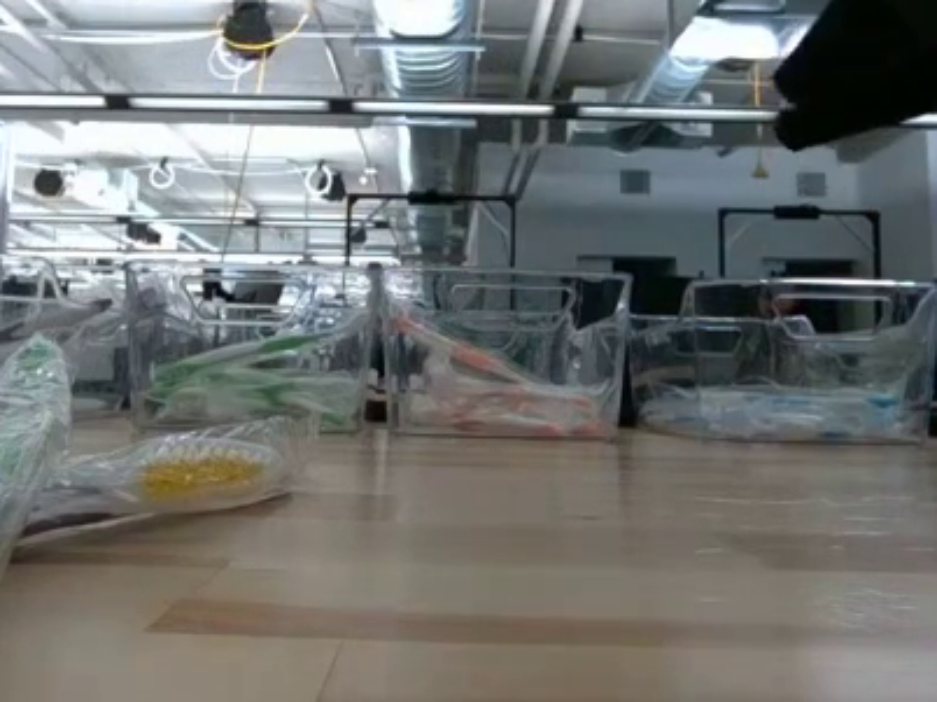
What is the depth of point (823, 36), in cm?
22.1
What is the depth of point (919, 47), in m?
0.21
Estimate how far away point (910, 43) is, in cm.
20.9
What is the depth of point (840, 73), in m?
0.22
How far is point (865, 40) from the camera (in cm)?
21.5
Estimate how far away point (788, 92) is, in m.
0.23
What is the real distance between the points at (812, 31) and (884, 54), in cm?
2.1
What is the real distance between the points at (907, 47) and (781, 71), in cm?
3.2
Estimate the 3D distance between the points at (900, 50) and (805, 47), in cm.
2.5
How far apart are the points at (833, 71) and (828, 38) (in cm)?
1.0
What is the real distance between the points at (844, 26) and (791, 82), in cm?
2.0
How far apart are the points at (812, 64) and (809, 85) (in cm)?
0.6
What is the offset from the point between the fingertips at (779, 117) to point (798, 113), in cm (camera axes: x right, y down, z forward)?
1.5, -0.6, 1.9
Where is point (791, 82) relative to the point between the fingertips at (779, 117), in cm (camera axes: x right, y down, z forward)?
-0.9, -0.4, -2.7
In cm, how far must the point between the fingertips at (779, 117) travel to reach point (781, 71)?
2.9
